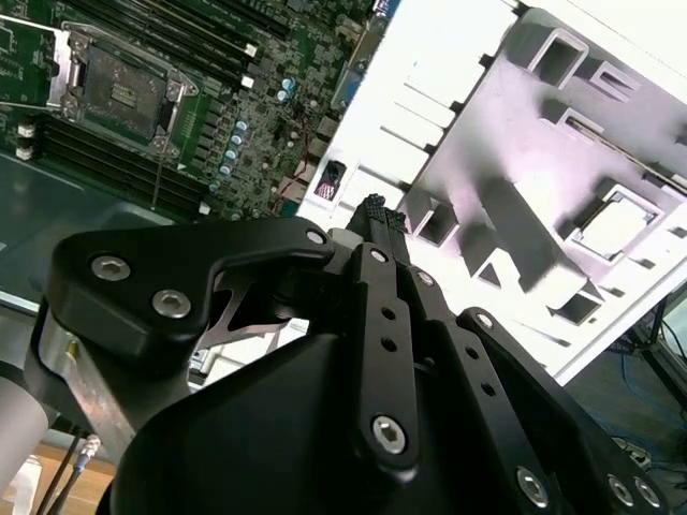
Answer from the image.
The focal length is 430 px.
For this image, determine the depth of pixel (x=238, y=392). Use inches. The camera is 2.6 inches from pixel (x=238, y=392).
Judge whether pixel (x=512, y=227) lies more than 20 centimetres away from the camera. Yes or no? Yes
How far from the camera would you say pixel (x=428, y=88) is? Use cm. I'd estimate 33.8 centimetres.
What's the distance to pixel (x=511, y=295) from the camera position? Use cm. I'd estimate 44.3 centimetres.
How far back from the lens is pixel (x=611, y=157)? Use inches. Depth: 14.0 inches.
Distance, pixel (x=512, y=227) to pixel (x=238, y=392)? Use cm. Roughly 29.6 centimetres in a straight line.
